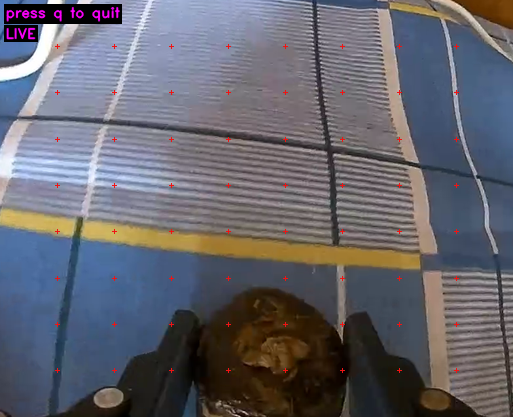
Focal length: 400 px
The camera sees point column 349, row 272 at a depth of 14.5 centimeters.
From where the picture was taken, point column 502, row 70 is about 19.6 centimeters away.
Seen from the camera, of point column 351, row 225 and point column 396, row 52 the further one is point column 396, row 52.
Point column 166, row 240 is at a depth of 13.7 centimeters.
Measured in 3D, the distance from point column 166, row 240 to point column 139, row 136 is 4.7 centimeters.
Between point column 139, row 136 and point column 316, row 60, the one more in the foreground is point column 139, row 136.
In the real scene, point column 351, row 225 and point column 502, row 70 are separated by 14.7 centimeters, point to point.
